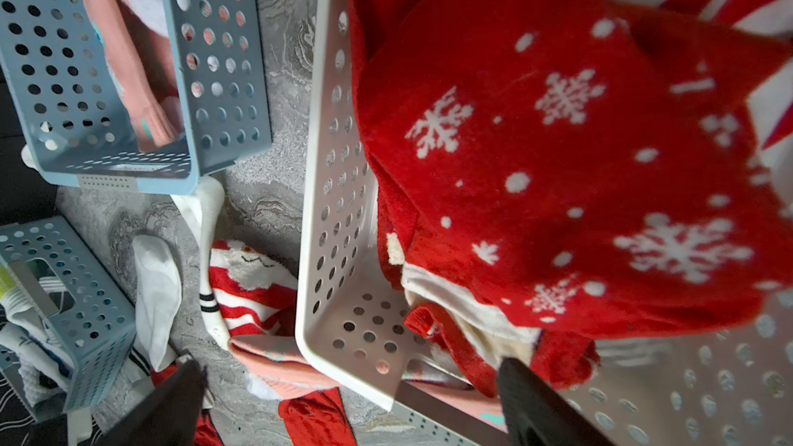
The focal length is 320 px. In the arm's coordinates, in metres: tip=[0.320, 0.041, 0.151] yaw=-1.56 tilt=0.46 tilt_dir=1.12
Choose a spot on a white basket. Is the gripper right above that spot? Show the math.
White basket: at (706, 442)
Where the gripper would land: (419, 264)
Offset right in the picture ≈ 0.132 m
Offset up in the picture ≈ -0.064 m
Picture right, in the arm's axes = (cos(yaw), sin(yaw)) = (cos(-1.56), sin(-1.56)) = (0.011, -1.000)
Picture up, in the arm's axes = (-sin(yaw), cos(yaw)) = (1.000, 0.011)
Move = offset right × picture right + offset up × picture up = 0.132 × (0.011, -1.000) + (-0.064) × (1.000, 0.011) = (-0.063, -0.133) m
Target = tip + move = (0.320, 0.041) + (-0.063, -0.133) = (0.257, -0.092) m
Distance to move = √((-0.063)² + (-0.133)²) = 0.147 m
Lined up (within 0.02 m)? 0.147 ≥ 0.02, so no
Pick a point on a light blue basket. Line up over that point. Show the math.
Light blue basket: at (74, 120)
Where the gripper would land: (419, 264)
Offset right in the picture ≈ -0.335 m
Offset up in the picture ≈ 0.063 m
Picture right, in the arm's axes = (cos(yaw), sin(yaw)) = (cos(-1.56), sin(-1.56)) = (0.011, -1.000)
Picture up, in the arm's axes = (-sin(yaw), cos(yaw)) = (1.000, 0.011)
Move = offset right × picture right + offset up × picture up = -0.335 × (0.011, -1.000) + 0.063 × (1.000, 0.011) = (0.059, 0.336) m
Target = tip + move = (0.320, 0.041) + (0.059, 0.336) = (0.379, 0.377) m
Distance to move = √(0.059² + 0.336²) = 0.341 m
Lined up before moving (within 0.02 m)? 0.341 ≥ 0.02, so no
